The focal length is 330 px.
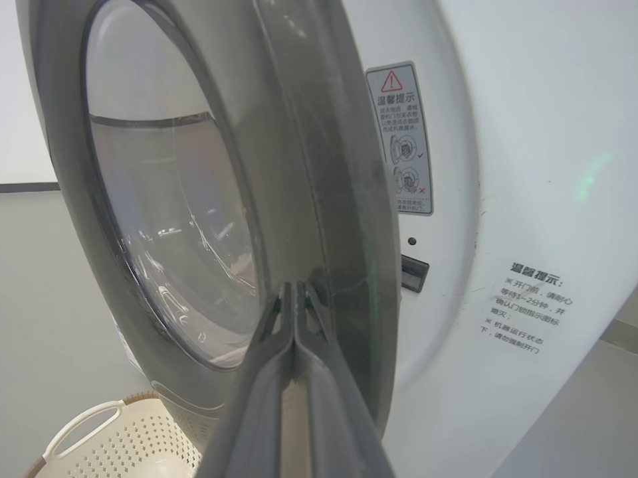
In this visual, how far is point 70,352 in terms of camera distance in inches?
24.16

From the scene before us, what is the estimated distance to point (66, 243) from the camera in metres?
0.939

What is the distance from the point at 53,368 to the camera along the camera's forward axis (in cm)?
57.8

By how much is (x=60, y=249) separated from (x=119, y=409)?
2.448 feet

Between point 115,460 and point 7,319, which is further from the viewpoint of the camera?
point 7,319

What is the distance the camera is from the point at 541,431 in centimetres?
62.2

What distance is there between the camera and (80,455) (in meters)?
0.396

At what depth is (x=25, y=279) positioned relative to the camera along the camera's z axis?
2.559ft

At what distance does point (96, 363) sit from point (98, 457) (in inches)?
9.42

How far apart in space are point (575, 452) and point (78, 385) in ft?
2.947

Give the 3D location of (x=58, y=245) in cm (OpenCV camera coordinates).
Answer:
(-80.2, 2.2, 92.2)

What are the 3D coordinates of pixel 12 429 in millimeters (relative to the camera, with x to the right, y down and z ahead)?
(-507, 319, 473)

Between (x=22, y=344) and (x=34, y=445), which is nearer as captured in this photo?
(x=34, y=445)

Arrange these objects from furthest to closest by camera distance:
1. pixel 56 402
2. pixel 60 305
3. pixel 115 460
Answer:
pixel 60 305 → pixel 56 402 → pixel 115 460

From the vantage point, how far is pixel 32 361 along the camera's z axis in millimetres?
583

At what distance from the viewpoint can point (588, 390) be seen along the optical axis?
0.718m

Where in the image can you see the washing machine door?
[310, 165]

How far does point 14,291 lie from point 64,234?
0.964ft
